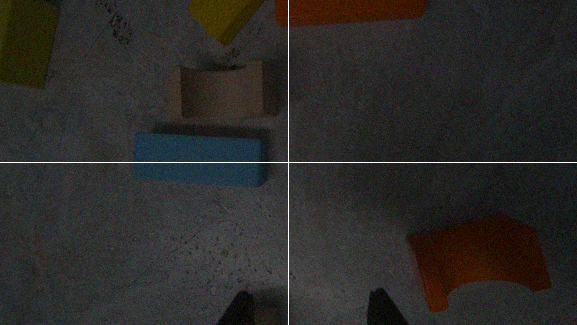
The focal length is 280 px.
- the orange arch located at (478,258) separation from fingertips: 5in
